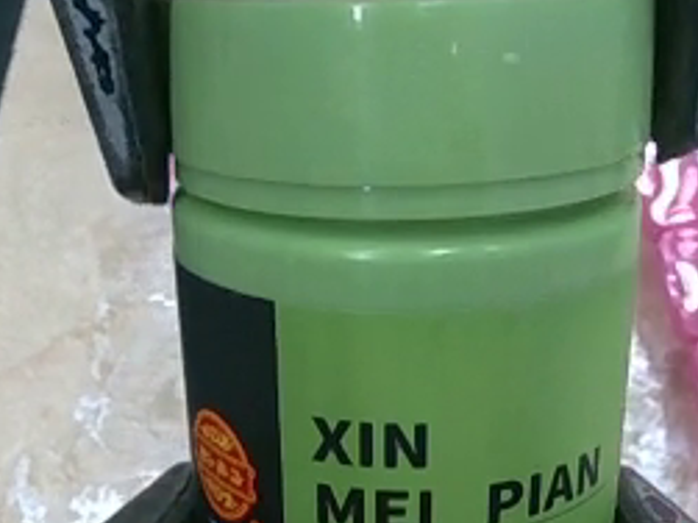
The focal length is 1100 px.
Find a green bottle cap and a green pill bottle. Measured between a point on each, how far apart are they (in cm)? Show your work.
Green bottle cap: pixel (463, 93), depth ≈ 9.1 cm
Green pill bottle: pixel (412, 148), depth ≈ 9.1 cm
Gap across the image ≈ 0.6 cm
Depth gap = 9.1 − 9.1 = 0.0 cm
Straight-line distance = √(gap across the image² + depth gap²) = √(0.6² + 0.0²) = 0.6 cm
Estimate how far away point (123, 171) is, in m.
0.10
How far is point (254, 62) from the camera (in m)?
0.09
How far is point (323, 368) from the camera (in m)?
0.10
